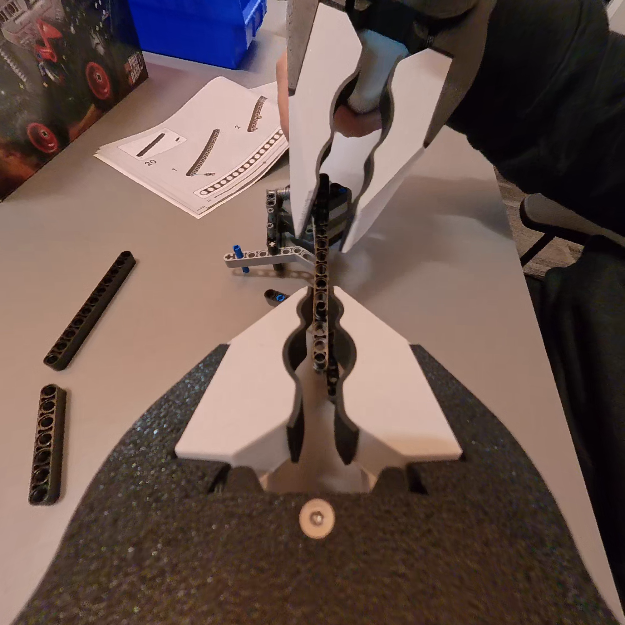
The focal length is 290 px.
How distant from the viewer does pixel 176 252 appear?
0.220 meters

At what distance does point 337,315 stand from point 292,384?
0.143ft

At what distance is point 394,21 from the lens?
0.142 m

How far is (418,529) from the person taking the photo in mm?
47

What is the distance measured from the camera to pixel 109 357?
0.168 meters

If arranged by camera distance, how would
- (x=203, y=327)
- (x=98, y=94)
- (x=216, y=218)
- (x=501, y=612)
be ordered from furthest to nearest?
(x=98, y=94) > (x=216, y=218) > (x=203, y=327) > (x=501, y=612)

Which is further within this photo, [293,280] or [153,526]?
[293,280]

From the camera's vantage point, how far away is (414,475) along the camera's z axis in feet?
0.196

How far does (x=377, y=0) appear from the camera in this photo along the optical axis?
0.136m

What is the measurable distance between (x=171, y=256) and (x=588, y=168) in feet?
1.099

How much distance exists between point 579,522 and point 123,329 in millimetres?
283

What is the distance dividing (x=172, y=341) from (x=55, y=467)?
0.077 m

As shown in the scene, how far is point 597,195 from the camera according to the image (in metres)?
0.243

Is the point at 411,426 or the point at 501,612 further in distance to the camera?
the point at 411,426

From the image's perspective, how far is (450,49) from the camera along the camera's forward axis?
0.454 ft

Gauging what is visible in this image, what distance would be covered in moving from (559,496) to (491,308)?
0.132 m

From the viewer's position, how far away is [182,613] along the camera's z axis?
39 mm

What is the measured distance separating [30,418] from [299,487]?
0.454 ft

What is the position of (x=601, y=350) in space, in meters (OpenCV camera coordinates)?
(0.238, 0.031, 0.230)

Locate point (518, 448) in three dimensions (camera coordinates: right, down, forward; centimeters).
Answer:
(4.7, 3.1, 6.3)

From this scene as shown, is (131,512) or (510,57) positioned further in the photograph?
(510,57)

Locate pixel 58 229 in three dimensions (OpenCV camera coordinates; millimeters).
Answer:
(-185, -60, 216)

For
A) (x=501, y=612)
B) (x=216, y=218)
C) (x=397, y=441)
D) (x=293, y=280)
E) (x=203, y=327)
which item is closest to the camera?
(x=501, y=612)
